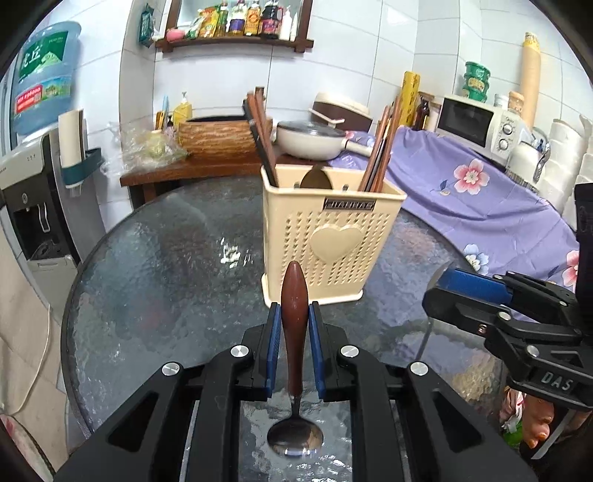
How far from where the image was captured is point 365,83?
1.022 metres

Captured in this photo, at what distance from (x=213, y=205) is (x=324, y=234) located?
348 millimetres

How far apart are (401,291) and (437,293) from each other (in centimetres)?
24.1

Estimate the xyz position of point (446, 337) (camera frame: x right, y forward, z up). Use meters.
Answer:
(0.216, 0.256, -0.126)

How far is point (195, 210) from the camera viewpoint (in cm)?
45.2

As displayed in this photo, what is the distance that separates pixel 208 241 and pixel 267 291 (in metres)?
0.157

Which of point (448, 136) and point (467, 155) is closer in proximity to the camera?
point (467, 155)

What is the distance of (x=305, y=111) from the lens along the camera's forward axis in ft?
3.502

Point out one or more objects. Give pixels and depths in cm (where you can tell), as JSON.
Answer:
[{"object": "water dispenser", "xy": [33, 193]}, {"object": "round glass table", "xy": [156, 267]}, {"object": "metal spoon", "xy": [295, 300], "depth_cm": 11.4}, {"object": "purple floral cloth", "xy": [474, 193], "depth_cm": 64.4}, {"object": "white pan", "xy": [308, 139], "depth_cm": 74.8}, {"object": "microwave", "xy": [478, 124]}]

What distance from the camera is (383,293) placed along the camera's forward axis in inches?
12.55

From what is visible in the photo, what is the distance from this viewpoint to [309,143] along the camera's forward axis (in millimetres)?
760

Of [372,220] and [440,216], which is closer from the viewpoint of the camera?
[372,220]

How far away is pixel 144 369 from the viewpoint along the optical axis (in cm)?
17.9

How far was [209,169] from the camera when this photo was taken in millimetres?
697

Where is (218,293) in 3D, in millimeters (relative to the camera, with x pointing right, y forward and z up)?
(-103, 285, -59)

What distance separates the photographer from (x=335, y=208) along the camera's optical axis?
0.200m

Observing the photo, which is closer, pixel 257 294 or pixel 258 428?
pixel 258 428

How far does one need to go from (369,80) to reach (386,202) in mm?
1286
